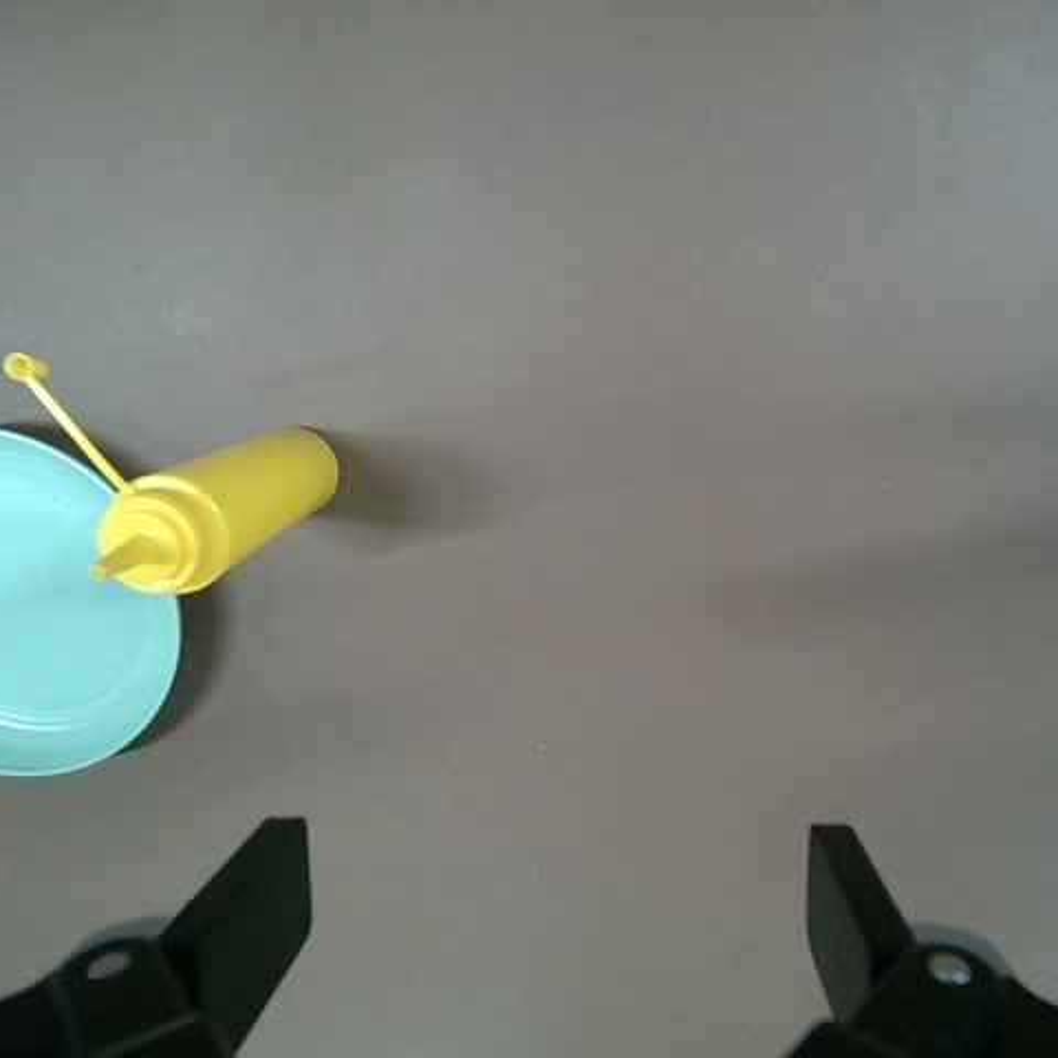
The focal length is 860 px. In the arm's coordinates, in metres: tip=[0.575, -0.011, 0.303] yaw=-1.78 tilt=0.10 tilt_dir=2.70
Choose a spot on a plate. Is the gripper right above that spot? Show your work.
Plate: pixel (40, 662)
Where the gripper would land: (610, 522)
Offset right in the picture ≈ -0.324 m
Offset up in the picture ≈ -0.079 m
Picture right, in the arm's axes = (cos(yaw), sin(yaw)) = (cos(-1.78), sin(-1.78)) = (-0.208, -0.978)
Picture up, in the arm's axes = (-sin(yaw), cos(yaw)) = (0.978, -0.208)
Move = offset right × picture right + offset up × picture up = -0.324 × (-0.208, -0.978) + (-0.079) × (0.978, -0.208) = (-0.010, 0.333) m
Goal = tip + move = (0.575, -0.011) + (-0.010, 0.333) = (0.565, 0.322) m
Length of the move = √((-0.010)² + 0.333²) = 0.333 m
Lined up (within 0.02 m)? 0.333 ≥ 0.02, so no
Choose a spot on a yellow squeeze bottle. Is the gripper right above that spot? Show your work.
Yellow squeeze bottle: pixel (179, 523)
Where the gripper would land: (610, 522)
Offset right in the picture ≈ -0.156 m
Offset up in the picture ≈ 0.030 m
Picture right, in the arm's axes = (cos(yaw), sin(yaw)) = (cos(-1.78), sin(-1.78)) = (-0.208, -0.978)
Picture up, in the arm's axes = (-sin(yaw), cos(yaw)) = (0.978, -0.208)
Move = offset right × picture right + offset up × picture up = -0.156 × (-0.208, -0.978) + 0.030 × (0.978, -0.208) = (0.062, 0.146) m
Goal = tip + move = (0.575, -0.011) + (0.062, 0.146) = (0.637, 0.135) m
Length of the move = √(0.062² + 0.146²) = 0.159 m
Lined up (within 0.02 m)? 0.159 ≥ 0.02, so no
